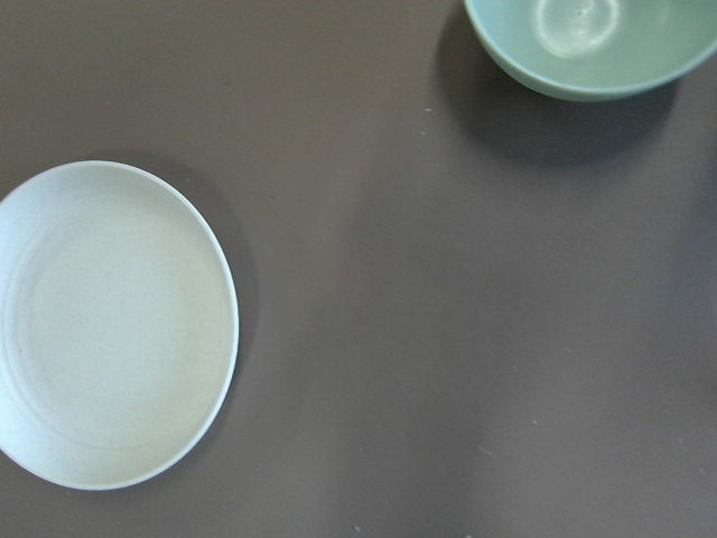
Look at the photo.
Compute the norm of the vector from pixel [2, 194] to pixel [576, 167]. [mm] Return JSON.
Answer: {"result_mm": 366}
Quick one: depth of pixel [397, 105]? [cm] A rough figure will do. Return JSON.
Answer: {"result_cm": 30}
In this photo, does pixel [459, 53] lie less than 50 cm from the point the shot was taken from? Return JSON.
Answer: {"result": true}
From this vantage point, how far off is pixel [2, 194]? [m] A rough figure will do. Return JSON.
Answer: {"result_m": 0.35}
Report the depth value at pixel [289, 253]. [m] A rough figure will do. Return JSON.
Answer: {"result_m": 0.31}
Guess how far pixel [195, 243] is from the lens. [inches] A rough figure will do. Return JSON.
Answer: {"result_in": 12}
